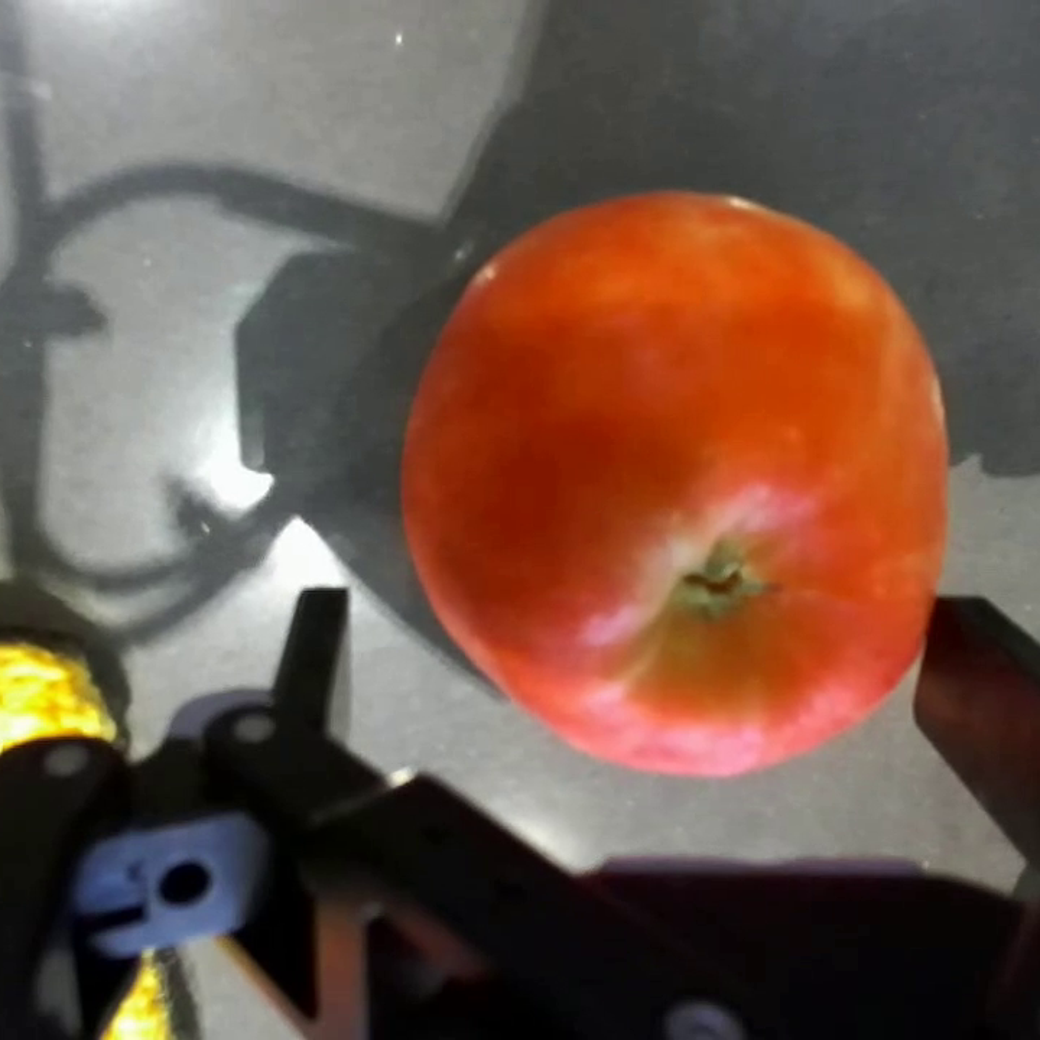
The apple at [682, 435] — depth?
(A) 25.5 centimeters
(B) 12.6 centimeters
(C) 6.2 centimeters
B
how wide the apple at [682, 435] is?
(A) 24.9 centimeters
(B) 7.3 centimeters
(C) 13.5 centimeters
B
